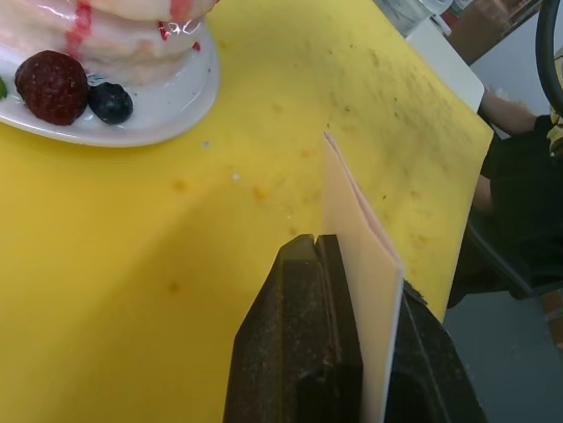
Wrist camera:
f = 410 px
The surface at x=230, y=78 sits 0.20 m from the camera.
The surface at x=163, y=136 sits 0.14 m from the camera.
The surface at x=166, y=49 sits 0.13 m from the camera.
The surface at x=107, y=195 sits 0.13 m from the camera.
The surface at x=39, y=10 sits 0.11 m from the camera.
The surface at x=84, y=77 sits 0.12 m from the camera.
